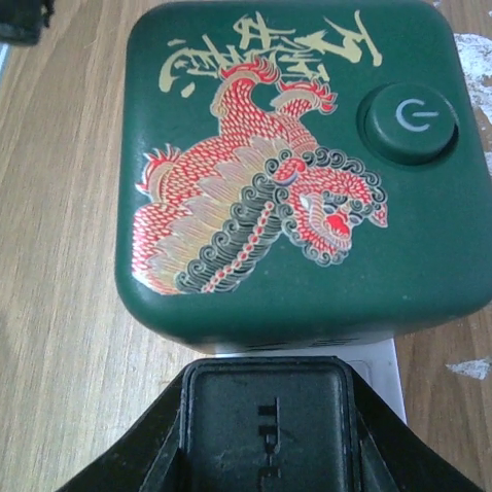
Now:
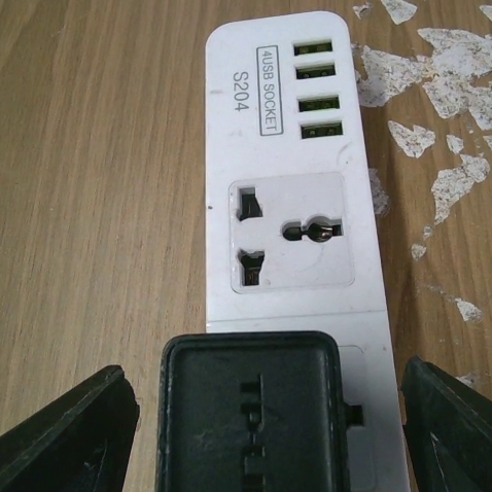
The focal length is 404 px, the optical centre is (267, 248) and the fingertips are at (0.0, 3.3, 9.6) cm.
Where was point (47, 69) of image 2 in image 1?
[81, 78]
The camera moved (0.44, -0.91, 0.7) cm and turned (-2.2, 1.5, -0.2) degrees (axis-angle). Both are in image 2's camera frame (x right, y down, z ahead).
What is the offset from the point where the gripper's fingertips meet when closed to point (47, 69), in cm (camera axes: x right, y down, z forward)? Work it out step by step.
In image 1: (81, 78)
Lens distortion: small
Without the rotation = (81, 78) rotated by (2.2, -1.5, 0.2) degrees = (65, 56)
Disparity in x = 65 - 47 = 18 px
Pixels from centre = 65 - 267 = -202 px
Depth = (focal length × move right - pixels from centre × move ahead) / disparity = (404 × 0.44 - (-202) × 0.7) / 18 = (177.76 - (-141.4)) / 18 = 319.16 / 18 = 17.7 cm
Right of the camera ≈ -9.7 cm
Down from the camera ≈ -8.0 cm
Offset = (right, down, depth) - fingertips = (-9.7, -8.0, 17.7) - (0.0, 3.3, 9.6) = (-9.7, -11.3, 8.1) cm
Between the fingers? no
